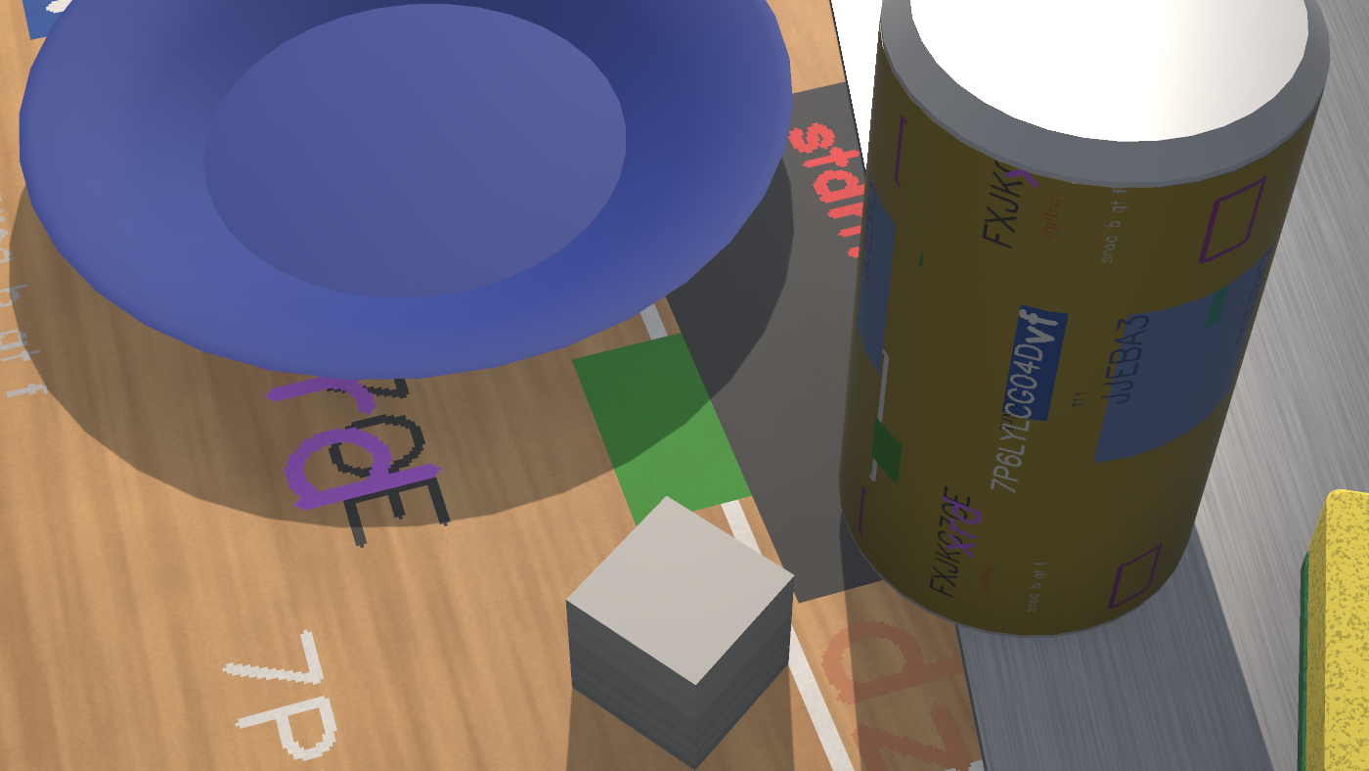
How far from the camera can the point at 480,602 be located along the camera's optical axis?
1.334ft

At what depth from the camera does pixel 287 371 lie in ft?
1.363

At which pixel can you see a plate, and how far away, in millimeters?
[399,168], 473 millimeters

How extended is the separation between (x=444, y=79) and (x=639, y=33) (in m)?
0.044

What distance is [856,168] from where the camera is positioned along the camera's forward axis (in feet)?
1.571

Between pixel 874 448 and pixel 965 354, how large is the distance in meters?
0.042

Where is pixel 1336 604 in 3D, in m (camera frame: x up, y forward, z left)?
(-0.037, 0.375, -0.110)

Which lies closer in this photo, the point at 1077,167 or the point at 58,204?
the point at 1077,167

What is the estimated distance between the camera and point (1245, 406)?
0.433 m

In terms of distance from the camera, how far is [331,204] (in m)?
0.466

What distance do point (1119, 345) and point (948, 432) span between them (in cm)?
3.7

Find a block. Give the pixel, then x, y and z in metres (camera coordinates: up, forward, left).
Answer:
[680,631], at (-0.041, 0.369, 0.001)

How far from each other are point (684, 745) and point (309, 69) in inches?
7.59

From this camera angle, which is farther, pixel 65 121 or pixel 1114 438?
pixel 65 121

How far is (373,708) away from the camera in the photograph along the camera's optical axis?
39.2 cm

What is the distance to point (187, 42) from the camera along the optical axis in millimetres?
490

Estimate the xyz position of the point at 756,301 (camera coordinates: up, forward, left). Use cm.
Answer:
(1.7, 45.4, -1.5)

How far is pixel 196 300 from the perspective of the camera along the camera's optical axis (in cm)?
43.4

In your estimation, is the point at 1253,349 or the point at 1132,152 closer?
the point at 1132,152
